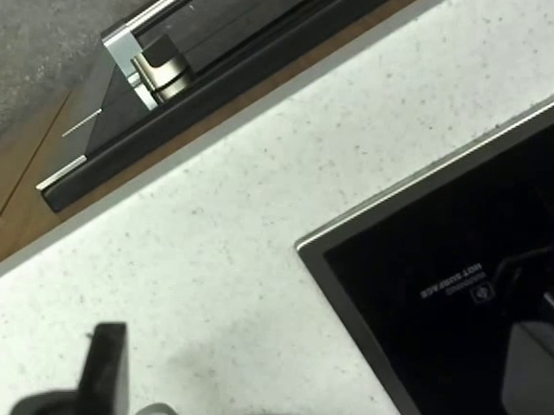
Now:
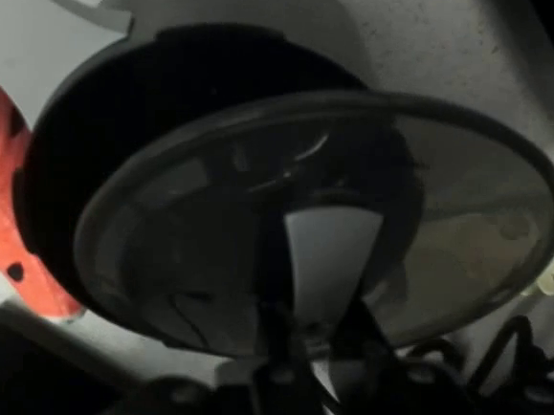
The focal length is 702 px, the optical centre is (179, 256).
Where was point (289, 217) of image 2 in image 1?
out of view
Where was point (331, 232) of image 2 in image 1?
out of view
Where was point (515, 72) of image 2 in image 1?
out of view
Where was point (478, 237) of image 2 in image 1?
out of view
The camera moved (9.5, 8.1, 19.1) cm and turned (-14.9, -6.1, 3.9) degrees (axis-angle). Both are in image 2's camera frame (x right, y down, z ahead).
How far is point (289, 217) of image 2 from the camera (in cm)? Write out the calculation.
Match in image 1: out of view, so can't triangulate
Estimated depth ≈ 14.3 cm
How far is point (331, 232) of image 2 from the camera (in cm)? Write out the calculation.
Match in image 1: out of view, so can't triangulate
Estimated depth ≈ 14.5 cm
